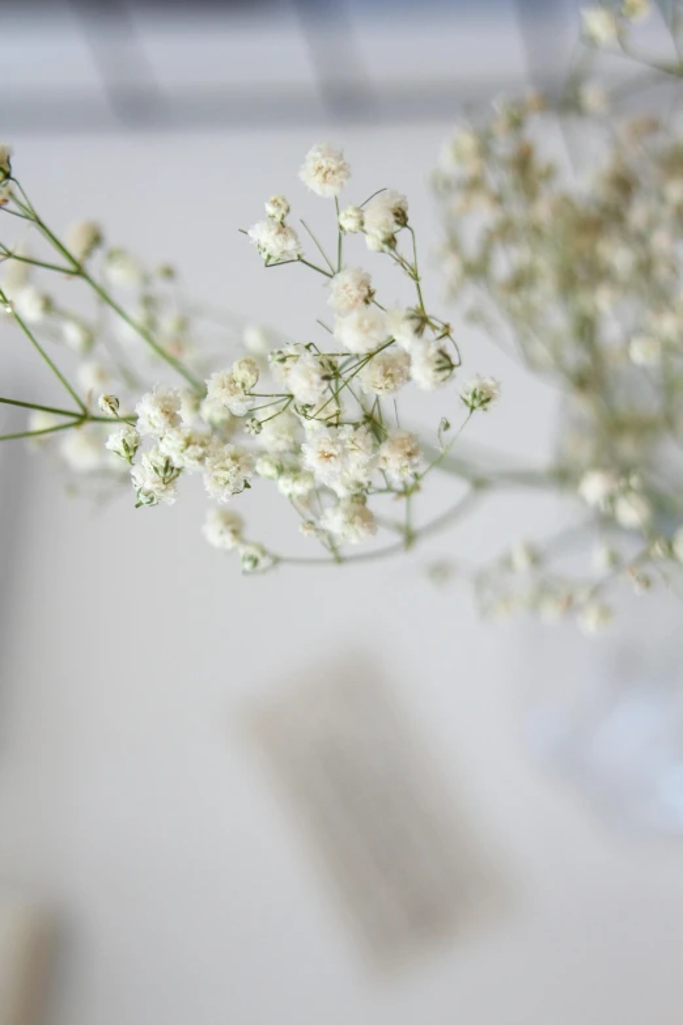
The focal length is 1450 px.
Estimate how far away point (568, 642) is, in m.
0.323
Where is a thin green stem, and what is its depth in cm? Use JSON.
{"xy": [339, 238], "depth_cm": 19.4}
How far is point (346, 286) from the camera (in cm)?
18.7
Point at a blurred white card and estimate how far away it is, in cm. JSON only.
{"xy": [372, 809], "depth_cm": 34.3}
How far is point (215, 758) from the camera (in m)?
0.358
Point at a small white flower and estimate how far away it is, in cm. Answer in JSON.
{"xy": [340, 457], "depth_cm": 19.0}
